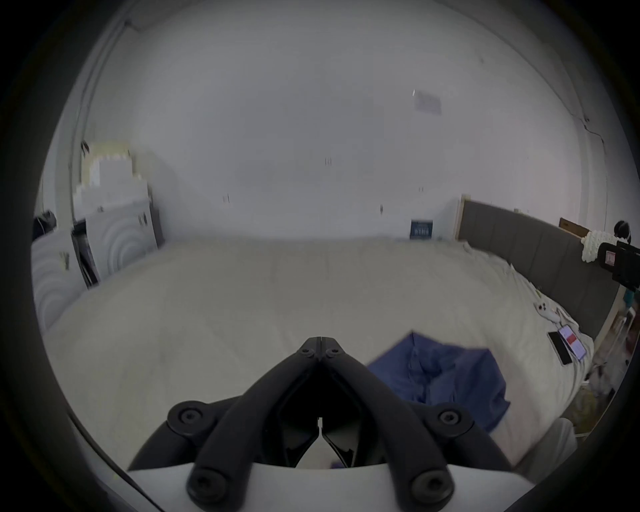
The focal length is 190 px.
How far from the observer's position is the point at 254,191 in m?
1.069

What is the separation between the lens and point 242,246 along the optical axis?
0.962m

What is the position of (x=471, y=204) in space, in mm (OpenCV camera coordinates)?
(975, -334, 938)

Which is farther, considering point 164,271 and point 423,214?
point 423,214

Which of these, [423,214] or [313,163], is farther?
[423,214]

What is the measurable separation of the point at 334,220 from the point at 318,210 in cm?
11.8

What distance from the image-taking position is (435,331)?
0.394 m

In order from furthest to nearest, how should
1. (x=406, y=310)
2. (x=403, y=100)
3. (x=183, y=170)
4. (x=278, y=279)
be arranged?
(x=183, y=170)
(x=403, y=100)
(x=278, y=279)
(x=406, y=310)

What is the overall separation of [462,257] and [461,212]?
0.469 meters

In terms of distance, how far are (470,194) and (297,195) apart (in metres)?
1.273

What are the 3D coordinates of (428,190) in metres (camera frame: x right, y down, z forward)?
(0.723, -0.444, 1.082)

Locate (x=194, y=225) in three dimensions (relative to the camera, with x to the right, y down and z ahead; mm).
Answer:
(-887, -216, 1131)

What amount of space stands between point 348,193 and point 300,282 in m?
0.706

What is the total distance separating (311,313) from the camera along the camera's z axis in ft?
1.553

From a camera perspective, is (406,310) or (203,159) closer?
(406,310)

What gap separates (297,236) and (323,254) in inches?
14.79

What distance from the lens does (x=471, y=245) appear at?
93.2 cm

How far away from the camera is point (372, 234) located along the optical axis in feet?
3.897

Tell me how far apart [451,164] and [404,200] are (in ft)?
1.572

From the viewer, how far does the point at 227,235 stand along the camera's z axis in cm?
116.4

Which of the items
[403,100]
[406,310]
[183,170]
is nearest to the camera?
[406,310]

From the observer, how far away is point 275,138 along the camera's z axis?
955 mm

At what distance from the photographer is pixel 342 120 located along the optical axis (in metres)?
0.924
